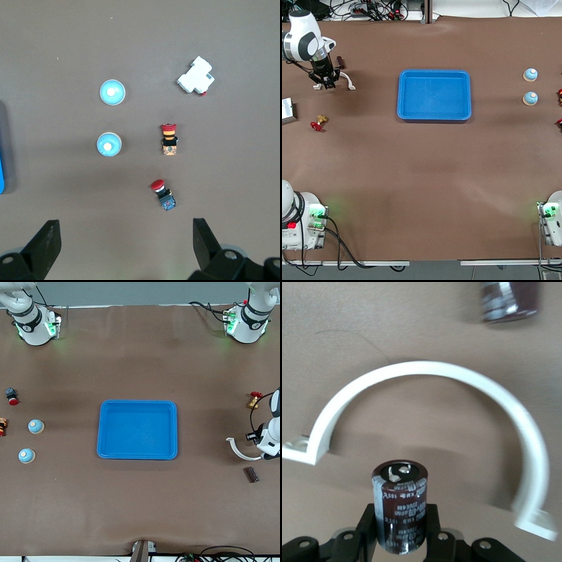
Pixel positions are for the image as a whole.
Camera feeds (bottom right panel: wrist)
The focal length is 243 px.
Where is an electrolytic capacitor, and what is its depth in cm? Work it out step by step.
Location: (400, 505)
Edge pixels: (399, 460), (399, 554)
Apparent span = 554 - 460 = 94 px
Physical span ~ 5.2 cm
Distance from the camera = focal length * physical span / apparent span = 243 * 5.2 / 94 = 13.4 cm
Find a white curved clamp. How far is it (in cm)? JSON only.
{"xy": [430, 368], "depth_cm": 13.9}
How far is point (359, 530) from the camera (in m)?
0.125
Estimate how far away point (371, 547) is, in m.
0.137
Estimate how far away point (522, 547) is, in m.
0.203
